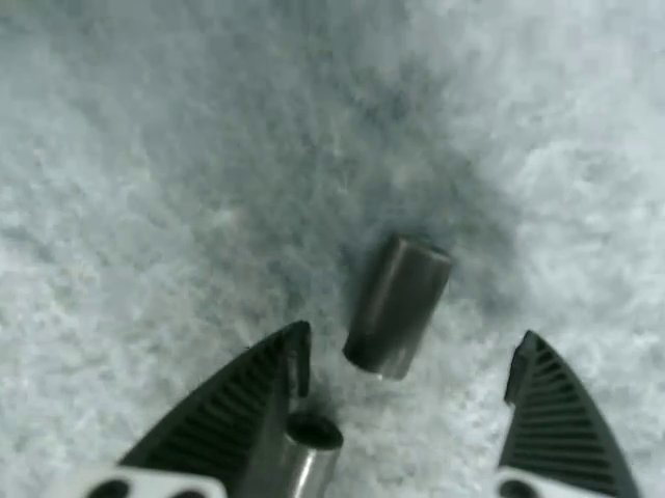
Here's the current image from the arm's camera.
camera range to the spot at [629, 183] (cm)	11.2
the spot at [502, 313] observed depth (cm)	11.9
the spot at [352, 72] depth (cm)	10.9
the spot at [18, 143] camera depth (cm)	11.5
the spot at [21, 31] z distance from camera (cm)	11.0
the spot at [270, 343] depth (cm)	10.8
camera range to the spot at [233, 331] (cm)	12.3
